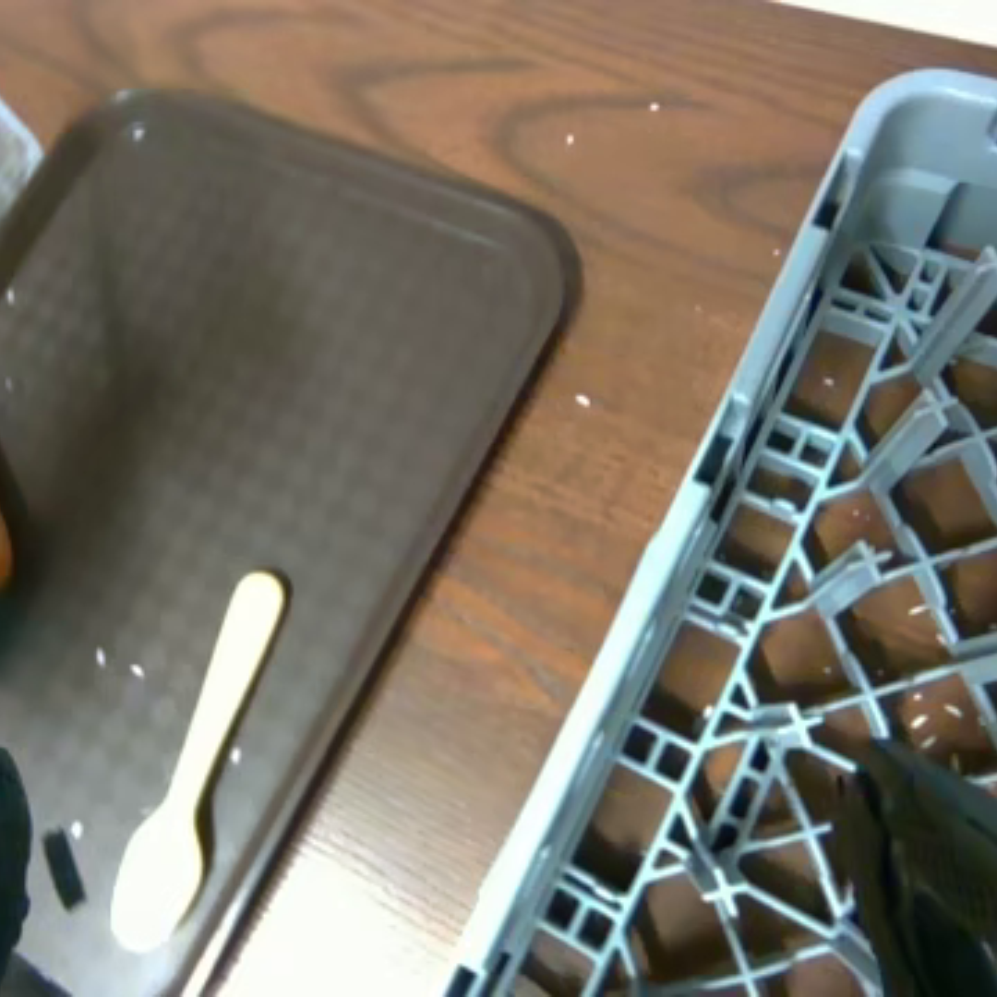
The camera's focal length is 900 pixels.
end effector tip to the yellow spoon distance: 32.1 centimetres
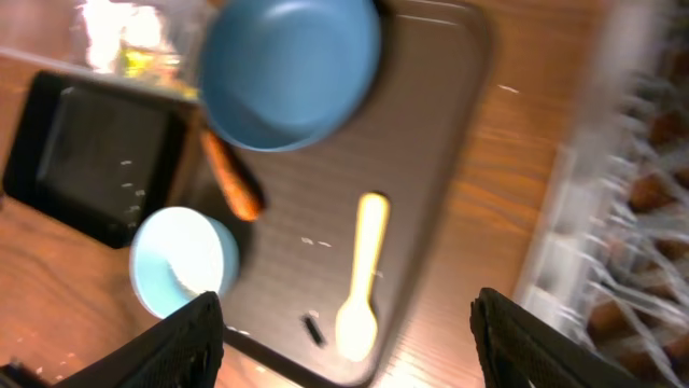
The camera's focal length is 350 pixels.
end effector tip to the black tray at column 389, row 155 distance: 27.4 centimetres
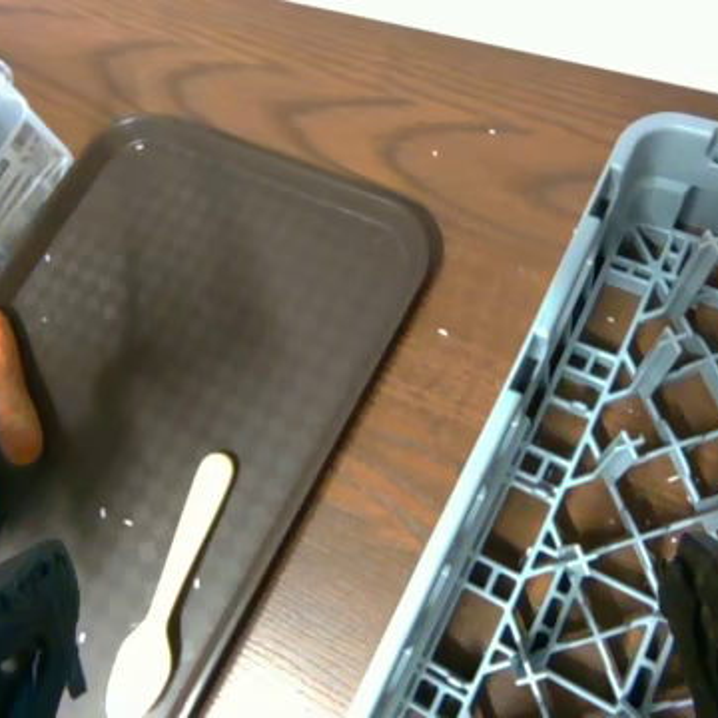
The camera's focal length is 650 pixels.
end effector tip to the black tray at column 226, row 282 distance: 38.3 centimetres
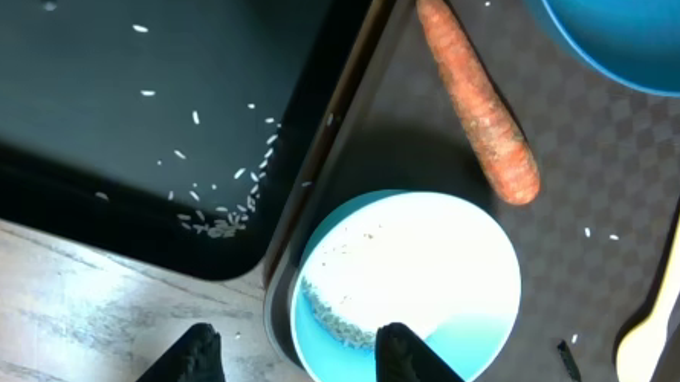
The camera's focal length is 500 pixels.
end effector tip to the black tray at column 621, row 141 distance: 28.9 centimetres
